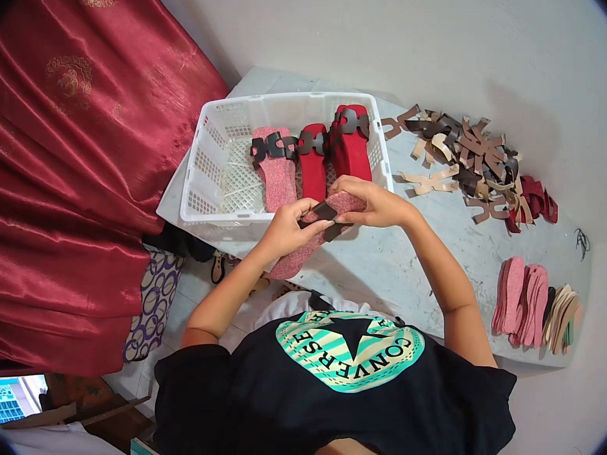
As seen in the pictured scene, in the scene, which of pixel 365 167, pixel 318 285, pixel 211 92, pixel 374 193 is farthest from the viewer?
pixel 211 92

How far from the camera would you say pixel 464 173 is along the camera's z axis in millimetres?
623

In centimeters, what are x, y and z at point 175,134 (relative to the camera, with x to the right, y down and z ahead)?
(-46.1, -33.4, 72.5)

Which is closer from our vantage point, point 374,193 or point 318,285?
point 374,193

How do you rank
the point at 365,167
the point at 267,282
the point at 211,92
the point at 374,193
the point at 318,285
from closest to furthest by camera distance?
the point at 374,193 < the point at 365,167 < the point at 318,285 < the point at 211,92 < the point at 267,282

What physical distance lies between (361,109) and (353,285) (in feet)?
1.486

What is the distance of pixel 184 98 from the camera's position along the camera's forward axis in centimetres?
70.5

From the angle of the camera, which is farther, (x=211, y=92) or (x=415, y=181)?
(x=211, y=92)

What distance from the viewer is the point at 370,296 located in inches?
22.79

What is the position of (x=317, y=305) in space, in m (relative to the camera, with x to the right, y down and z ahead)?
(0.025, 0.141, 0.418)

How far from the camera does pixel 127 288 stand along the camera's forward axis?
0.689 meters

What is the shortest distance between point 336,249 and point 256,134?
1.252ft

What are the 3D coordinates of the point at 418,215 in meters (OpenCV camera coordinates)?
(0.170, -0.017, 0.325)

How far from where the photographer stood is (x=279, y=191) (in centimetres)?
62.2

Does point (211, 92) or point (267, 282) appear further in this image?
point (267, 282)

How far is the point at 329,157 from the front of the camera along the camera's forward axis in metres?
0.646

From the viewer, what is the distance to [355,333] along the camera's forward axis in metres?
0.277

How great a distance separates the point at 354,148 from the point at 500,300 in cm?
65.6

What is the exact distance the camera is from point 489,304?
554mm

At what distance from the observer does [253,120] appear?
63.7cm

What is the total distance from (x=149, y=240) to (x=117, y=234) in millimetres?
285

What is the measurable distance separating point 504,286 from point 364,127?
0.646 meters

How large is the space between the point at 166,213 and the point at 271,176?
357mm
